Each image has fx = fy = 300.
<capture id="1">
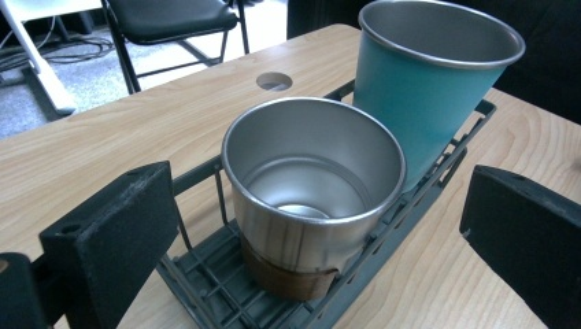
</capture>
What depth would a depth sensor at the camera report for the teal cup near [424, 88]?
14.7 centimeters
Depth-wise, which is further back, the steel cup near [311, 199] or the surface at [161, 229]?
The steel cup near [311, 199]
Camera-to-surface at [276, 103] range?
15.1 centimeters
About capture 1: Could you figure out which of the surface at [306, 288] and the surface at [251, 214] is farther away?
The surface at [306, 288]
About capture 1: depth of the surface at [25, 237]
22.7 centimeters
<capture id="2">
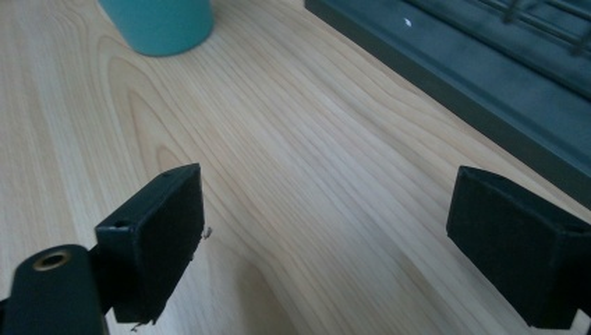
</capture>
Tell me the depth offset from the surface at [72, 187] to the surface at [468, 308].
-3.5 centimeters
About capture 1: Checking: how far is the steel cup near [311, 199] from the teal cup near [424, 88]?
8.6 centimeters
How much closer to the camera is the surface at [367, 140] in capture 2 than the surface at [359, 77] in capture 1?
2.7 centimeters
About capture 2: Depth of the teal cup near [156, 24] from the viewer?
17.4 centimeters
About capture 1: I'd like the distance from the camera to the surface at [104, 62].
154.9 centimeters
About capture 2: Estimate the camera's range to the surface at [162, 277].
6.8 centimeters
